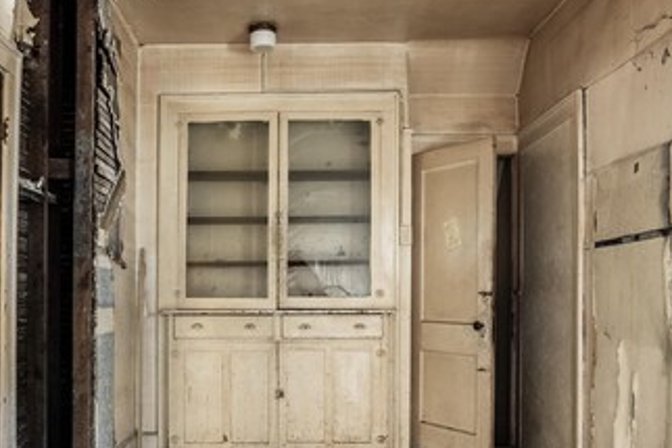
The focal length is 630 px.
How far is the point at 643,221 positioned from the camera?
2.96 meters

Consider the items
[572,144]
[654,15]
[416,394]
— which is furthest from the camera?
[416,394]

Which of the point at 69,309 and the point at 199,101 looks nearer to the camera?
the point at 69,309

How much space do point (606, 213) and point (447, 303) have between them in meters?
1.24

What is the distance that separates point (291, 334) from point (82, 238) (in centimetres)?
158

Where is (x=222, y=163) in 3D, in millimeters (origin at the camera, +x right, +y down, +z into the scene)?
(-806, -408, 4537)

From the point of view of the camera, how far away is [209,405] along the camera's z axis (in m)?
4.19

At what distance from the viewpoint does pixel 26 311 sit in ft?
10.1

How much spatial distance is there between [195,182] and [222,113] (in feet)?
1.68

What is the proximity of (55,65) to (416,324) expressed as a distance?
2.76 metres

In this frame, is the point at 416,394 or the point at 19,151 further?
the point at 416,394

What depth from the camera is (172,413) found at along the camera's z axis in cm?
418

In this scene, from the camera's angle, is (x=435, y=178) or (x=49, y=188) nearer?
(x=49, y=188)

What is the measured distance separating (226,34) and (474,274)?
2275mm

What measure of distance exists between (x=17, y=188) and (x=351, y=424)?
2.53 metres

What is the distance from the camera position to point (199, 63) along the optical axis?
4.52 metres

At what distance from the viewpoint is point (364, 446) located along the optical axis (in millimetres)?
4149

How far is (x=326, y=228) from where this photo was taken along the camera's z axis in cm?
449

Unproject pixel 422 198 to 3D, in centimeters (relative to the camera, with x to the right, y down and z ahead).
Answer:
(60, -16, 449)

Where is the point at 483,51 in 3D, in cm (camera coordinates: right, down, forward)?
(103, -119, 462)

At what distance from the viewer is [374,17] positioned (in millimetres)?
4158

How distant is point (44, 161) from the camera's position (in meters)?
3.21

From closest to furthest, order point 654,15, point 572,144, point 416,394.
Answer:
point 654,15 < point 572,144 < point 416,394
